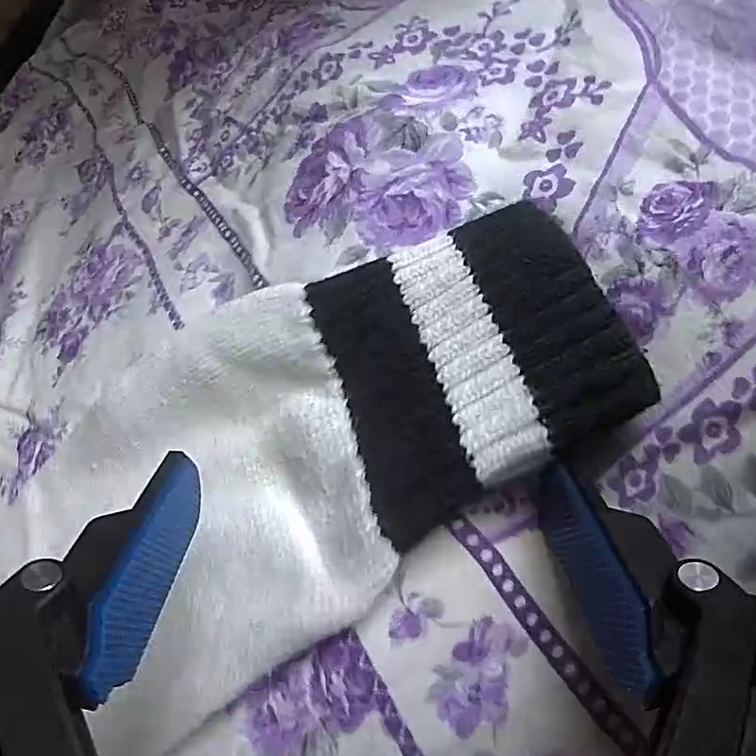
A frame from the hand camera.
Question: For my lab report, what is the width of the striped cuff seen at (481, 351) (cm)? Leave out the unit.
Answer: 5.8

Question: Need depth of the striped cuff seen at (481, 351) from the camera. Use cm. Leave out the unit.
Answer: 11.3

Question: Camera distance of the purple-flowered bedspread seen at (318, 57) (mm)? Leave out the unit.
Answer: 220

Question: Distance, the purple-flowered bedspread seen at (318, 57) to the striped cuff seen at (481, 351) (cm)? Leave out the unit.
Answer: 16.0

